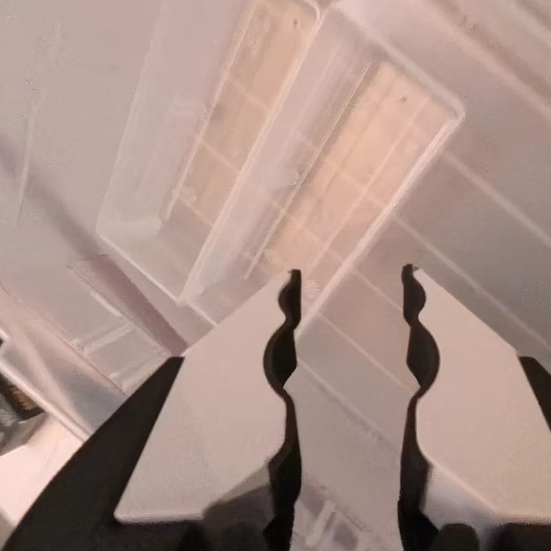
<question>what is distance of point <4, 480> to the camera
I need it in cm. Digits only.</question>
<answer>45.4</answer>
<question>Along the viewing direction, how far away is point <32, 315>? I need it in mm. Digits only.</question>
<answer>207</answer>
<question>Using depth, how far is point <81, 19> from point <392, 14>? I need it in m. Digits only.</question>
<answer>0.110</answer>
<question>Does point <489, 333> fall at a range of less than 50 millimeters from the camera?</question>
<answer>Nope</answer>
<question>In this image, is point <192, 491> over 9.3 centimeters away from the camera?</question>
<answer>Nope</answer>
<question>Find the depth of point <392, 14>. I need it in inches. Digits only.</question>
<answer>6.6</answer>
